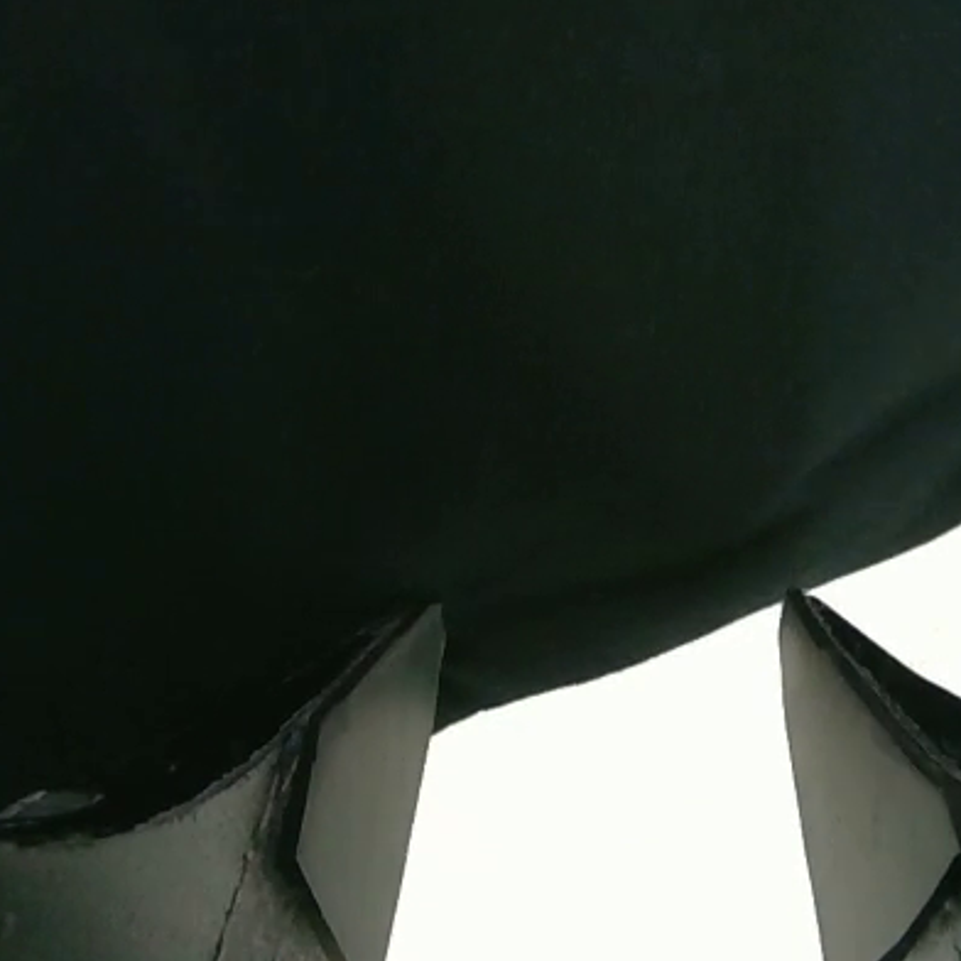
Question: Would moving the gripper 80 millimetres in its pointing direction leave it still before the black cloth at pixel (x=577, y=278)? Return a boolean.
Answer: false

Question: My fingers vs the black cloth at pixel (x=577, y=278): how far apart, left to right, in mm?
Answer: left 3 millimetres

